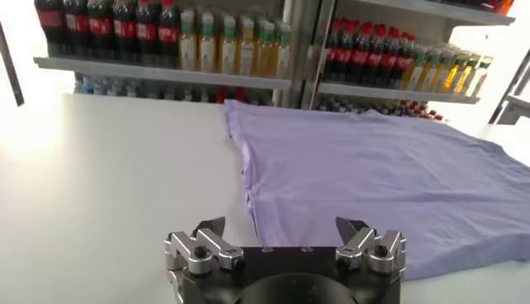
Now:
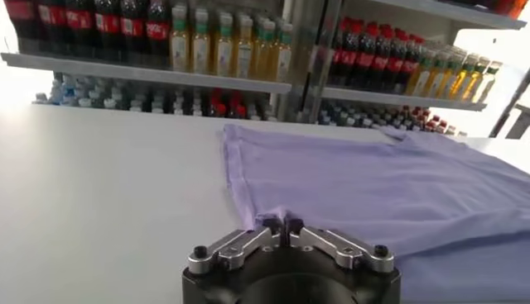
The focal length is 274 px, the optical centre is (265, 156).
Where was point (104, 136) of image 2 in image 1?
[129, 117]
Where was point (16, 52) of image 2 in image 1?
[46, 56]
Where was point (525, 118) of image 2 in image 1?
[516, 109]
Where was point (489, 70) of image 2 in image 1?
[481, 65]
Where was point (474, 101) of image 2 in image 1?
[467, 94]
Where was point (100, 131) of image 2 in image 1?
[125, 113]
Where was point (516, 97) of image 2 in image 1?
[509, 90]
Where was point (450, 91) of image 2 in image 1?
[444, 85]
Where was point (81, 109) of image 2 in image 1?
[109, 97]
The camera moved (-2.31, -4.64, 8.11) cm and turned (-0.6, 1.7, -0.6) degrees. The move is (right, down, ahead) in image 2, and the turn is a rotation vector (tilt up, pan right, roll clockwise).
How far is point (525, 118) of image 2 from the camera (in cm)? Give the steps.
Same point in image 1: (516, 109)
Lens distortion: small
Without the rotation = (516, 109) rotated by (0.6, -1.7, 0.6) degrees = (502, 110)
Disparity in x = 502 - 525 = -23 px
Pixels from centre = 502 - 265 = 237 px
Depth = (focal length * move right - pixels from centre * move ahead) / disparity = (274 * (-2.31) - 237 * 8.11) / (-23) = (-632.94 - 1922.07) / (-23) = -2555.01 / (-23) = 111.1 cm
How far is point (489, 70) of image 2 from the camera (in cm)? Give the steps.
Same point in image 1: (481, 65)
Lens distortion: small
Without the rotation = (481, 65) rotated by (0.6, -1.7, 0.6) degrees = (470, 66)
Disparity in x = 470 - 489 = -19 px
Pixels from centre = 470 - 265 = 205 px
Depth = (focal length * move right - pixels from centre * move ahead) / disparity = (274 * (-2.31) - 205 * 8.11) / (-19) = (-632.94 - 1662.55) / (-19) = -2295.49 / (-19) = 120.8 cm
